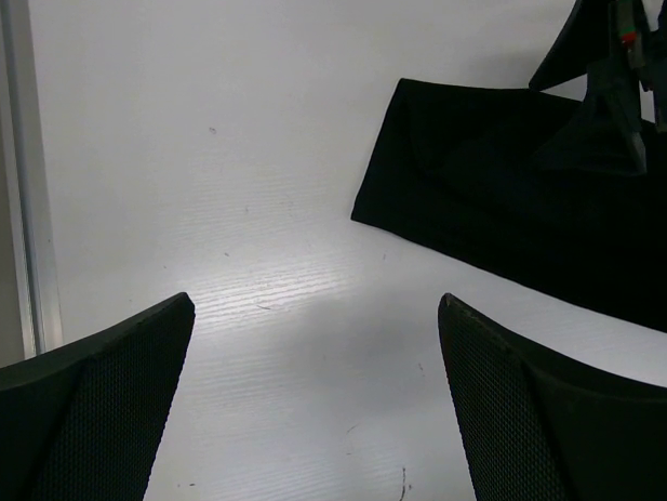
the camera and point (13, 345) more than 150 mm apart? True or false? True.
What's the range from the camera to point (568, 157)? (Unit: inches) ~12.3 in.
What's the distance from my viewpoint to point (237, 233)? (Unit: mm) ~378 mm.
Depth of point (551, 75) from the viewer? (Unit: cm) ~34.8 cm.
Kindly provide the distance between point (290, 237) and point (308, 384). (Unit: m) ~0.129 m.
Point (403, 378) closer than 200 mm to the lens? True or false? False.
